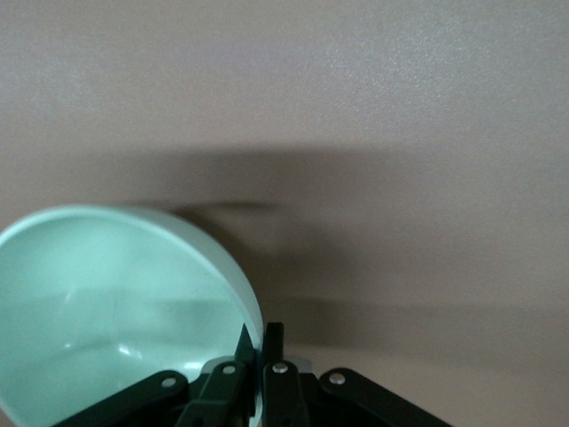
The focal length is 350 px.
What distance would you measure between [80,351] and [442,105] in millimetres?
215

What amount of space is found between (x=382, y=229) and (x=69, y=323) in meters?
0.166

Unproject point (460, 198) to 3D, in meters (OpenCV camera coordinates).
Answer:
(0.082, -0.008, 0.161)

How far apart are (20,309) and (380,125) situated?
0.186 metres

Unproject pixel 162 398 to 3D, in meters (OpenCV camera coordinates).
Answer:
(-0.037, 0.055, 0.102)

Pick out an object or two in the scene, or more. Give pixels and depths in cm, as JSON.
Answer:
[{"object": "sage-green bowl", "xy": [116, 302], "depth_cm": 18.6}]

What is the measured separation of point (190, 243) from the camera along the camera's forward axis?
13.5cm

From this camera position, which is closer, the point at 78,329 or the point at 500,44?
the point at 500,44

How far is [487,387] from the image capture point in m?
0.183

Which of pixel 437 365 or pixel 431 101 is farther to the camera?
pixel 437 365

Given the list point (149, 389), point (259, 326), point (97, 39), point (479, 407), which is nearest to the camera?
point (149, 389)

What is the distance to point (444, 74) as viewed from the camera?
0.488ft

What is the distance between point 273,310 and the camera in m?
0.189

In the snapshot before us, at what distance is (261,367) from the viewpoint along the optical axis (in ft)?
0.446

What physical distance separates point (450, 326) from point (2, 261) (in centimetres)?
21.1

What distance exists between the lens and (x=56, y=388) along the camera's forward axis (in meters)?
0.165

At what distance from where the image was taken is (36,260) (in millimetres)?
156

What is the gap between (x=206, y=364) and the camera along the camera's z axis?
0.130 meters
